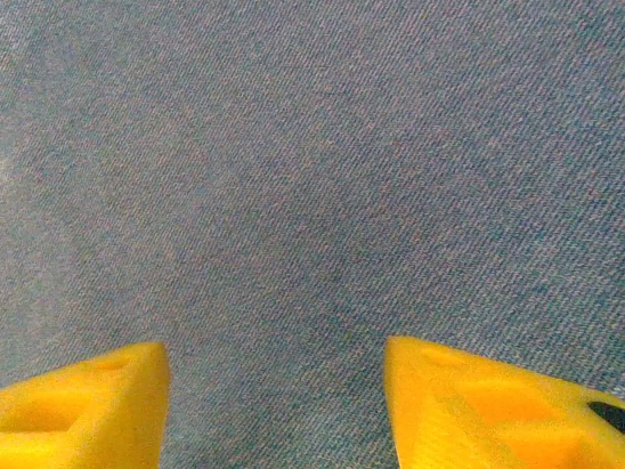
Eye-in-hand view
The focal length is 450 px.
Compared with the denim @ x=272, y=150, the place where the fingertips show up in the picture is lower.
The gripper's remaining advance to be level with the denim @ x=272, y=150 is 6.0 cm.
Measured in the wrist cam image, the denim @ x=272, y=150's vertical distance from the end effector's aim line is 2.6 cm up.
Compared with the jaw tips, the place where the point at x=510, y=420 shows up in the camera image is lower.
